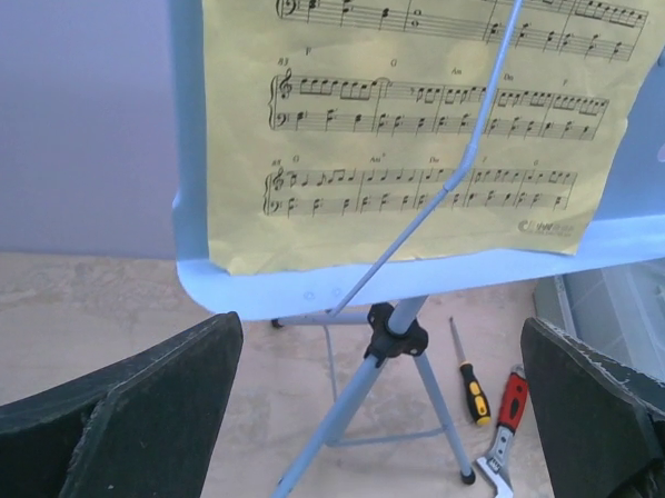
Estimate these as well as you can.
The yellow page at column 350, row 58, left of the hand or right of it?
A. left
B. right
A
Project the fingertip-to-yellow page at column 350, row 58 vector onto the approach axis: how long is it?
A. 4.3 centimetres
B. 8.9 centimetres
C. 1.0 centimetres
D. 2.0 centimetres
B
